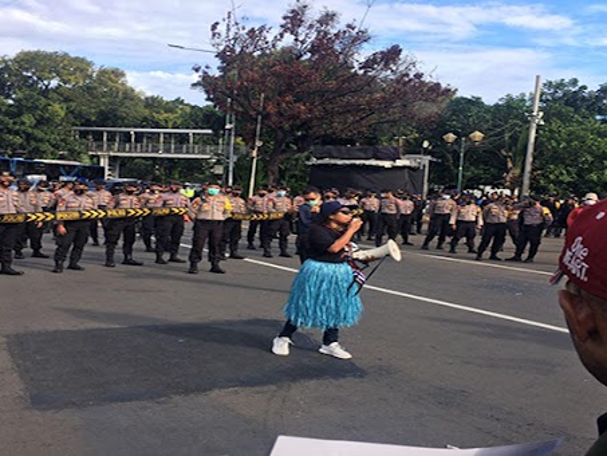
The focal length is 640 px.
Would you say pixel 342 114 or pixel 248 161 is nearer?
pixel 342 114

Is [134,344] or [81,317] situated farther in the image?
[81,317]

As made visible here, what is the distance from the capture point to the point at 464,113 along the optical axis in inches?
1393

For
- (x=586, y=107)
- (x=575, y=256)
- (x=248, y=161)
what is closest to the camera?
(x=575, y=256)

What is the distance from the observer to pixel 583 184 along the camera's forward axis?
94.9 feet

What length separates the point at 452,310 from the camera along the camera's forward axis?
28.1 ft

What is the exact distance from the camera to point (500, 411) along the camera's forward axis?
15.6 ft

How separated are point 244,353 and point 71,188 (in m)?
8.17

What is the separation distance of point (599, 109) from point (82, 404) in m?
40.3

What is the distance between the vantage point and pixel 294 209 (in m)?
15.8

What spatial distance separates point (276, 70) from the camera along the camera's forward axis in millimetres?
23790

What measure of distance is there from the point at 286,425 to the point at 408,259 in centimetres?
1057

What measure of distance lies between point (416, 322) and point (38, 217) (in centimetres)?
683

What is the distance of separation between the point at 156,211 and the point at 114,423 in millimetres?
8957

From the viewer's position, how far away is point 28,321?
7.10 metres

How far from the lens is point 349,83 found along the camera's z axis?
81.4 feet

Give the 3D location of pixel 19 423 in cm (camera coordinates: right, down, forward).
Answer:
(-184, 127, 421)

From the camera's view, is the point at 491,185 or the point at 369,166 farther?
the point at 491,185

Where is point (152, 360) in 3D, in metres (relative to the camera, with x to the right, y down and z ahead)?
(-1.34, 1.17, 5.74)

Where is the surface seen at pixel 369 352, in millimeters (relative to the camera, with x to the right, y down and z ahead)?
(644, 1214, 6285)

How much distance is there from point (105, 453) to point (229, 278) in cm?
712

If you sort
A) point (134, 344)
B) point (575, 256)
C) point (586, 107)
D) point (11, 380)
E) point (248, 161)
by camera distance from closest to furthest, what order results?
point (575, 256) → point (11, 380) → point (134, 344) → point (248, 161) → point (586, 107)

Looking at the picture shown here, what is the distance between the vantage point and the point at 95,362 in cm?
560
